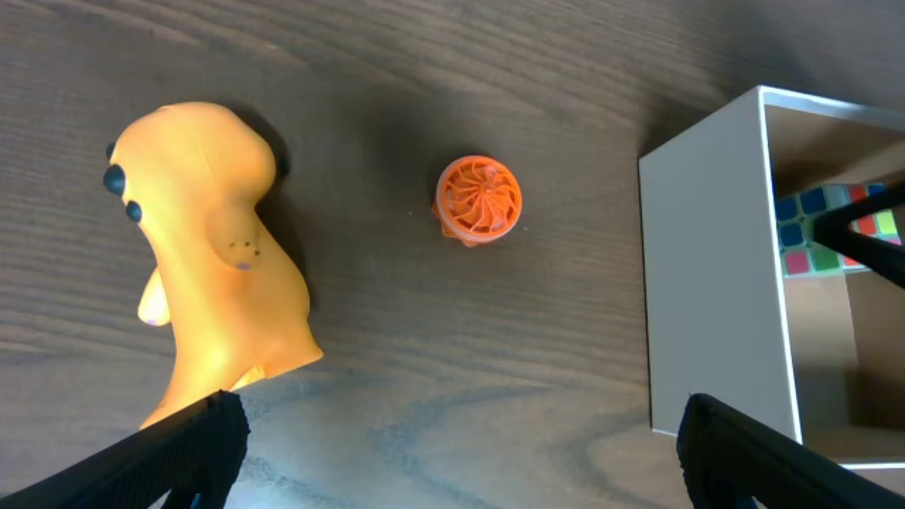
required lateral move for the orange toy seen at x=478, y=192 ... right
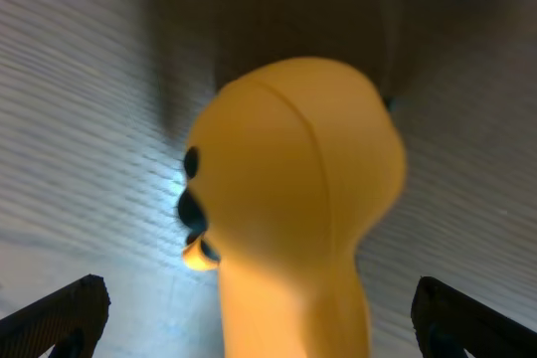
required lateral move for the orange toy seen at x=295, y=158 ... right
